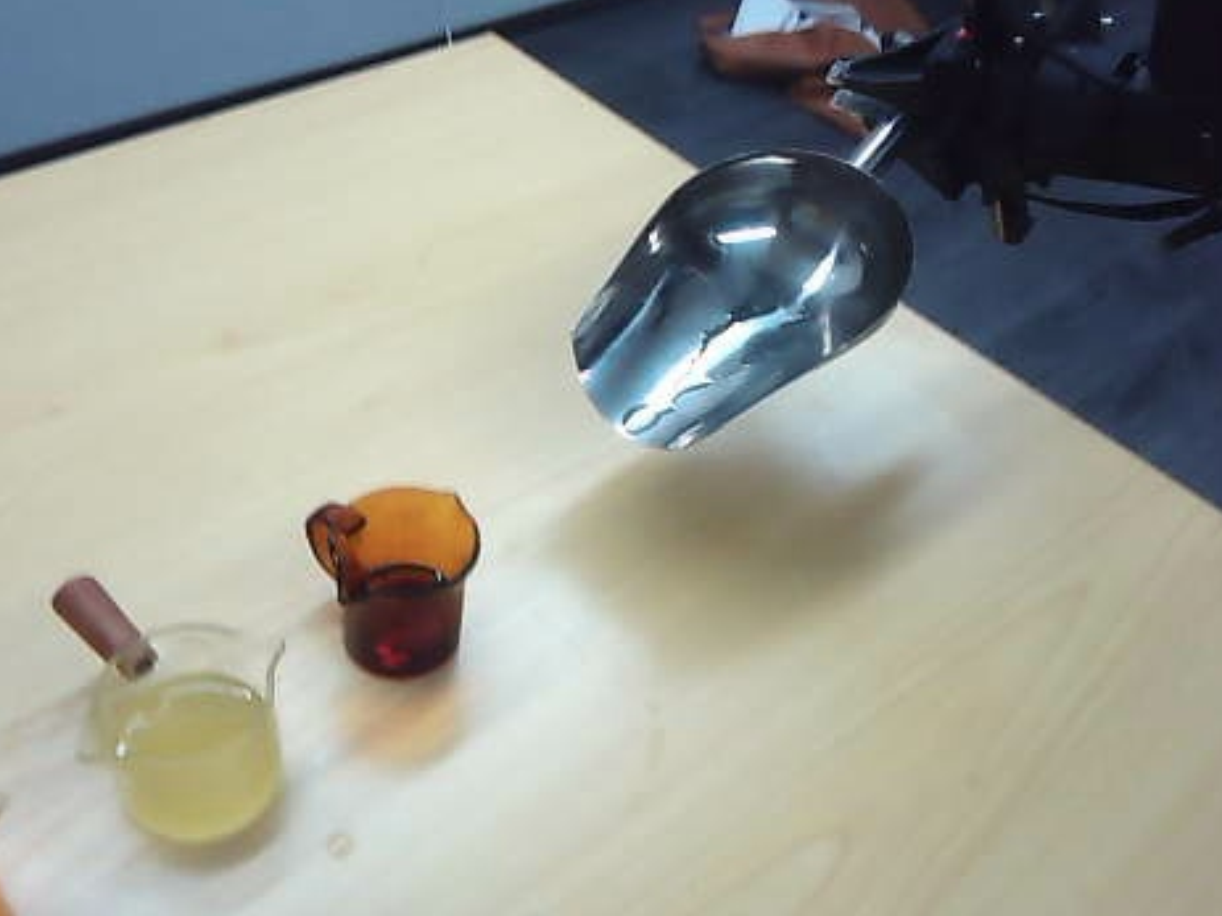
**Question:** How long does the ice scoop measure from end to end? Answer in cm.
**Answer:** ~16.7 cm

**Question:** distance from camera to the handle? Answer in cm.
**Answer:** ~59.0 cm

